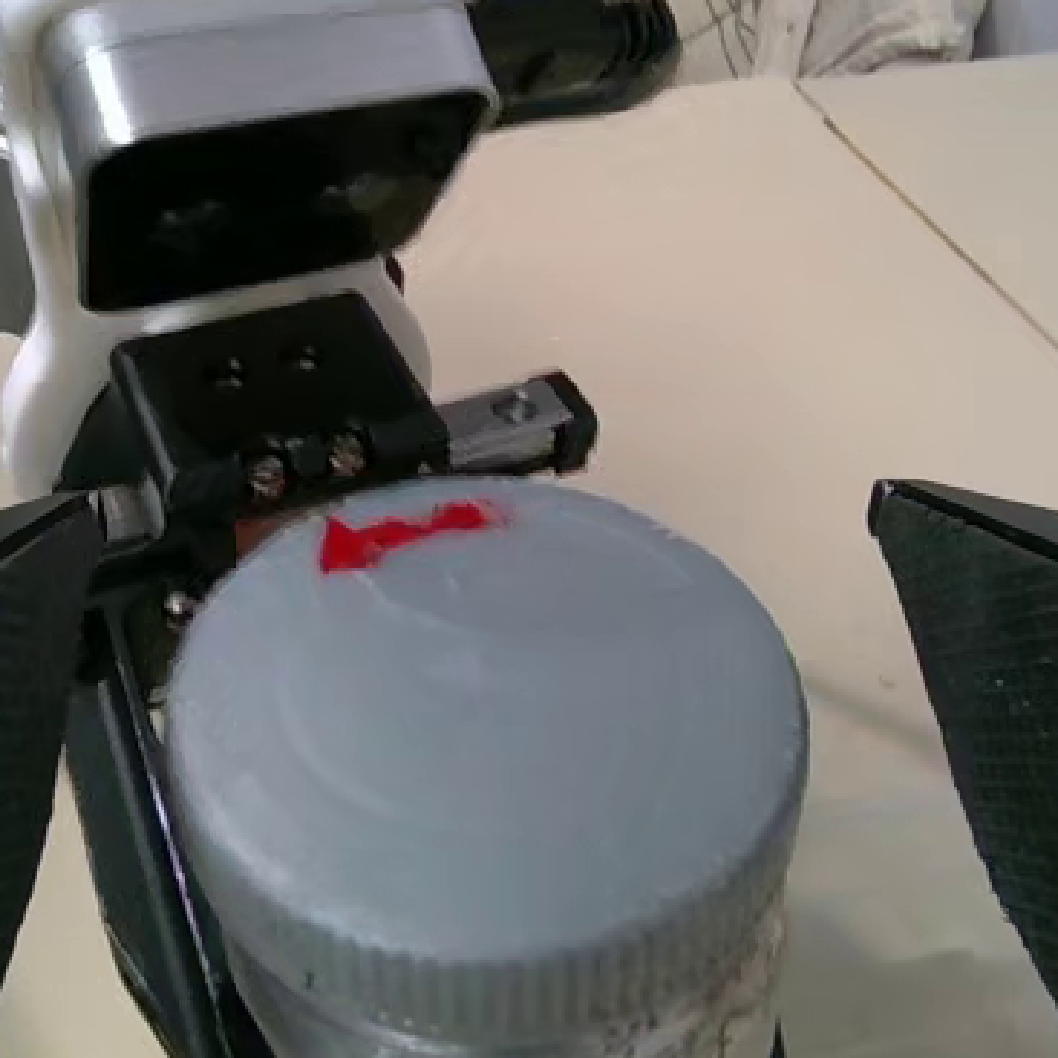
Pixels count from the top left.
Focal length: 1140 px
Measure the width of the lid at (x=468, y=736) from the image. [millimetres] 40 mm.
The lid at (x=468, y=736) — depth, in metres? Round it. 0.07 m.
